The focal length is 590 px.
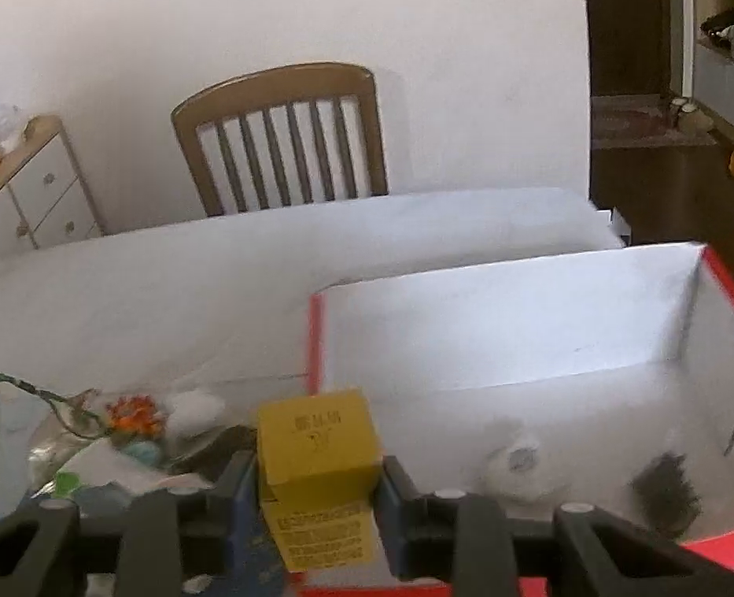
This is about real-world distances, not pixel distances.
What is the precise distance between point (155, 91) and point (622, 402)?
1237mm

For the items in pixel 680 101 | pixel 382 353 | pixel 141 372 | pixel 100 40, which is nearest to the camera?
pixel 382 353

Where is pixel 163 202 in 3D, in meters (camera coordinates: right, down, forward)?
(-0.522, -0.254, 1.435)

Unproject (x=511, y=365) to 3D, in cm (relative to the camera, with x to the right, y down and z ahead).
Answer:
(10.8, 4.9, 42.5)

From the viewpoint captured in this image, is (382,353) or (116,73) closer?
(382,353)

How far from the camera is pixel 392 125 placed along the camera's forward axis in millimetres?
1350

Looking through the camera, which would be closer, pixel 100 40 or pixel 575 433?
pixel 575 433

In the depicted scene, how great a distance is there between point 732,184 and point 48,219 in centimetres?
247.2

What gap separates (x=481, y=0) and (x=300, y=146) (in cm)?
54.0

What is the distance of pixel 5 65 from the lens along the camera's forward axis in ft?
3.851

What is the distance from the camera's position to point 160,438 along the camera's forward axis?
0.422 meters

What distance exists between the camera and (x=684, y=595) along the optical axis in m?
0.059

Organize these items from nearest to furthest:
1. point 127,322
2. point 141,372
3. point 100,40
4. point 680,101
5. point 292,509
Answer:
point 292,509 → point 141,372 → point 127,322 → point 100,40 → point 680,101

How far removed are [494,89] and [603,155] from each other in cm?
135.3

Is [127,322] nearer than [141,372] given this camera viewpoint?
No

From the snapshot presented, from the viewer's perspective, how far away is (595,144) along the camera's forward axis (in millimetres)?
2468

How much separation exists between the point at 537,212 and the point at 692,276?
0.267 meters

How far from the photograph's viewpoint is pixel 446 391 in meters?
0.437

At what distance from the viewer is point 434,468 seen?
0.384 meters

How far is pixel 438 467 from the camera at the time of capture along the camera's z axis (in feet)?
1.258

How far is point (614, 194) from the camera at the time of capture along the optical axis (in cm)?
213.6

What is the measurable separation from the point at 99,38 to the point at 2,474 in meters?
1.108

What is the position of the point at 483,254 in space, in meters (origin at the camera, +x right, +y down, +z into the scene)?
(0.118, -0.045, 0.584)
